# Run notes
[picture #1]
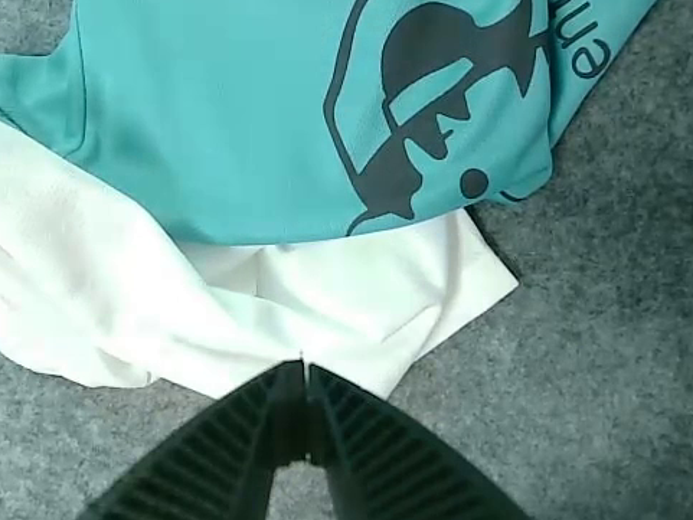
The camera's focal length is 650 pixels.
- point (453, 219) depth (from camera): 233 millimeters
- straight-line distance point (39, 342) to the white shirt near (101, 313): 45 millimeters
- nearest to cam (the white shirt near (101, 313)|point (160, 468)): Point (160, 468)
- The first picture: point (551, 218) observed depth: 240 millimeters
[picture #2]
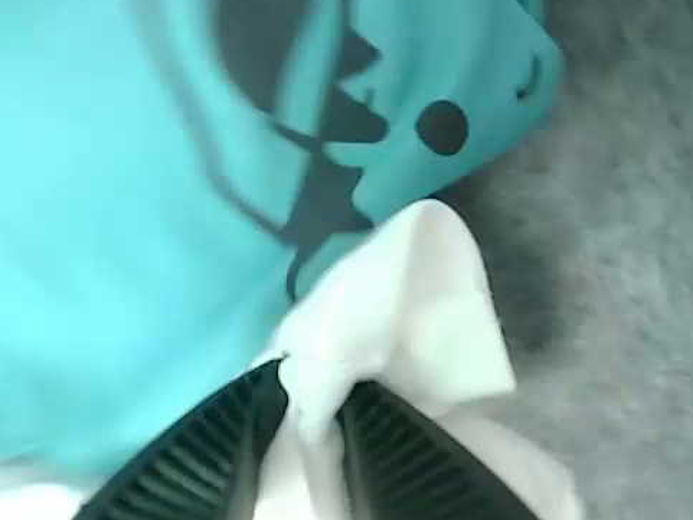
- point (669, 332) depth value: 176 millimeters
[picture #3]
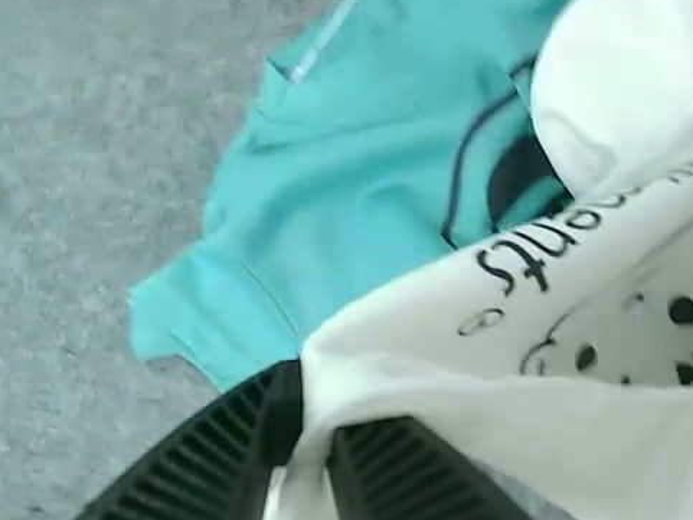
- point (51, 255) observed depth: 339 millimeters
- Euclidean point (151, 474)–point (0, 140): 322 millimeters
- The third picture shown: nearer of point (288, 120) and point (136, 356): Point (288, 120)
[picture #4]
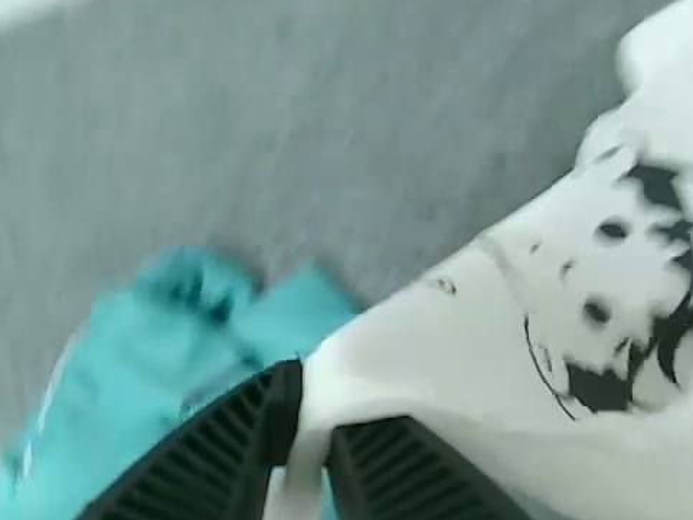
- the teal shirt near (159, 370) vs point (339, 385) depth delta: 155 millimeters
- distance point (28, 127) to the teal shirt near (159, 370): 203 millimeters
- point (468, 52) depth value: 335 millimeters
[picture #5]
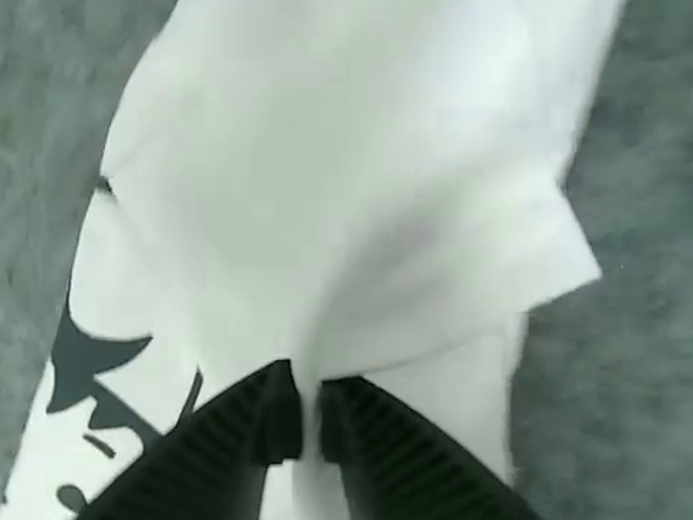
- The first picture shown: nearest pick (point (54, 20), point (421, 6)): Point (421, 6)
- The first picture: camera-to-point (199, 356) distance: 218 millimeters
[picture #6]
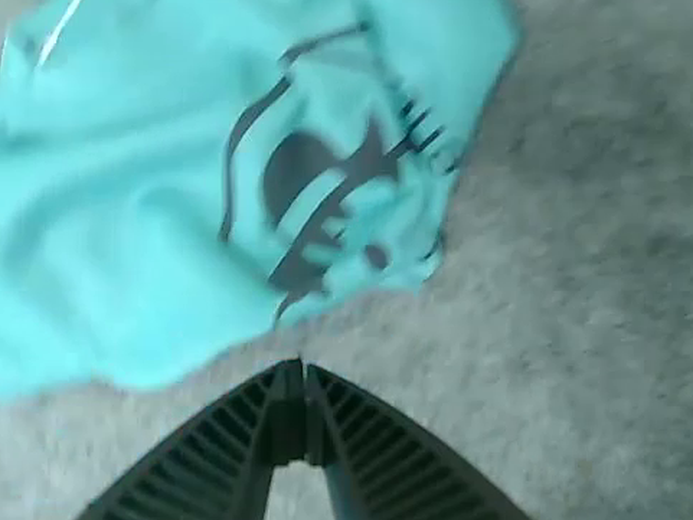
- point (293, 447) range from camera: 120 millimeters
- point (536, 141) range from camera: 250 millimeters
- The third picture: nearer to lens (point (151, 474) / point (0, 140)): Point (151, 474)
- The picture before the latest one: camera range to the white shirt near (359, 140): 154 millimeters
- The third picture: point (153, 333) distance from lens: 299 millimeters
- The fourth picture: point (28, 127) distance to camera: 391 millimeters
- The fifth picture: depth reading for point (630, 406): 159 millimeters
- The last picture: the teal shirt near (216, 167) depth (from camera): 224 millimeters
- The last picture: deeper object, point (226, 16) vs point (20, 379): Point (20, 379)
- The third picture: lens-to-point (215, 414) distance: 112 millimeters
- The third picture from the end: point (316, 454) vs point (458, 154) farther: Point (458, 154)
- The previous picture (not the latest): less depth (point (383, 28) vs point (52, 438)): Point (383, 28)
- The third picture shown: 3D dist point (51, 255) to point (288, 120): 156 millimeters
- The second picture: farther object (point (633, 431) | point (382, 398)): Point (633, 431)
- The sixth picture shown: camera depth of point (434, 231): 245 millimeters
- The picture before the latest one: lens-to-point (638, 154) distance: 157 millimeters
